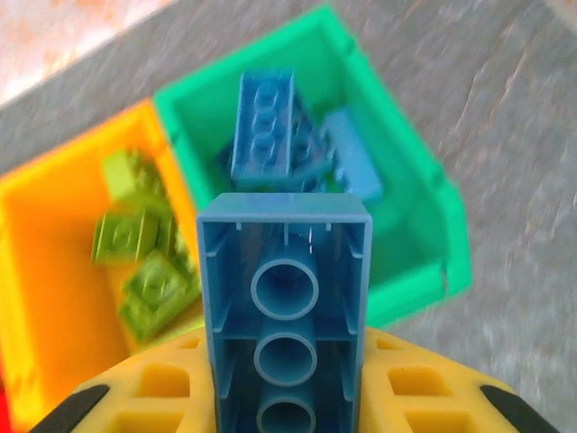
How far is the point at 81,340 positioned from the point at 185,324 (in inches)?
2.49

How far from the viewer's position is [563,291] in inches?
8.65

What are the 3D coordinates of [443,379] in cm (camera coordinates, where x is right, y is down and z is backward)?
(2.8, 3.1, -6.4)

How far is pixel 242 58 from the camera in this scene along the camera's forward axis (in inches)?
8.19

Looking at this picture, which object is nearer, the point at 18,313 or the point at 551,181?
the point at 18,313

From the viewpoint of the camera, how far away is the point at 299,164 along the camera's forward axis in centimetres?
21.6

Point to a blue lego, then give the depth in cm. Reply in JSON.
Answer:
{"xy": [288, 289], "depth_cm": 7.2}

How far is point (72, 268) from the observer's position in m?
0.24

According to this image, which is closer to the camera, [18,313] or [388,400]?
[388,400]

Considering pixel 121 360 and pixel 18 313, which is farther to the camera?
pixel 121 360

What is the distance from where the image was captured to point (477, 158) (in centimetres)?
24.8

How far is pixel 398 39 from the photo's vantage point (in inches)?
11.02

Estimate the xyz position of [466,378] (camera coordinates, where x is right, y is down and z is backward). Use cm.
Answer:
(3.3, 3.1, -6.5)

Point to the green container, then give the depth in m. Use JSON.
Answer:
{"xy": [416, 159], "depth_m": 0.176}

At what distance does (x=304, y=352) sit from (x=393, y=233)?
0.603ft

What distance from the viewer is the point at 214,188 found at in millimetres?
205

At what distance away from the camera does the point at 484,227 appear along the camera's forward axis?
0.24 metres

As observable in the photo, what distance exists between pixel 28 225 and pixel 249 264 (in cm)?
21.9

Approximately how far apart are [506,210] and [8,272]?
313 millimetres
